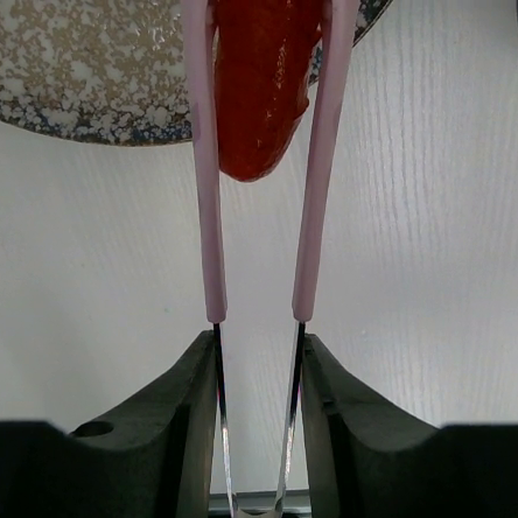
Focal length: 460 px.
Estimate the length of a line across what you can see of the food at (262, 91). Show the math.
Actual size ≈ 2.3 cm
Endpoints: (215, 91), (306, 91)
Size in the image = 306 - 215 = 91 px
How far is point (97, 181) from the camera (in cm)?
24.2
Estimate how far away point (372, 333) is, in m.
0.286
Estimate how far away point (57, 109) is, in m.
0.206
